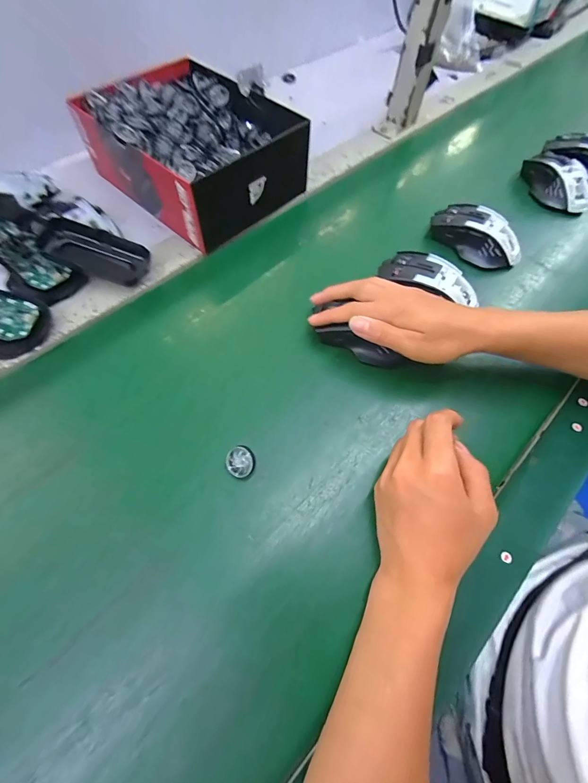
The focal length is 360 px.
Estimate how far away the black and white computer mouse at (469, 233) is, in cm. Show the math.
Endpoints: (439, 210), (516, 264)
True span ≈ 11.9 cm
Span in the image = √((516 − 439)² + (264 − 210)²) = 94 px
Distance = focal length × true span ÷ span in the image = 360 × 11.9 ÷ 94 = 45.6 cm
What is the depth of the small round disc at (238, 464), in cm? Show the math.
Endpoints: (240, 445), (240, 480)
True span ≈ 3.0 cm
Span in the image = 480 − 445 = 35 px
Distance = focal length × true span ÷ span in the image = 360 × 3.0 ÷ 35 = 30.9 cm
